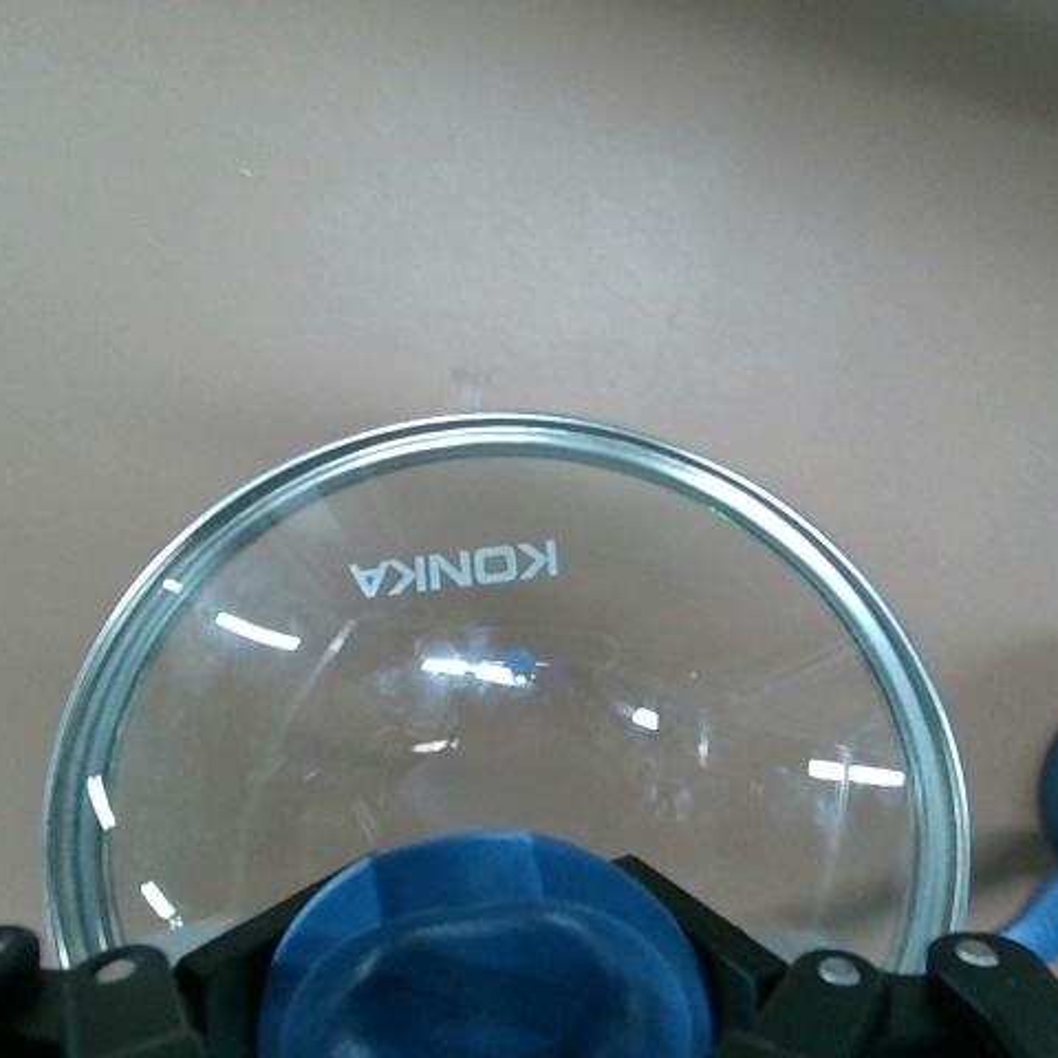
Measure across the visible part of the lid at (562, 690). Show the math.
Physical size ≈ 16.0 cm
Edge pixels: (76, 688), (934, 693)
Size in the image = √((934 − 76)² + (693 − 688)²) = 858 px
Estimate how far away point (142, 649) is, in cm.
15.9
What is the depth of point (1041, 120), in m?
0.43
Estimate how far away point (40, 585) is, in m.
0.47
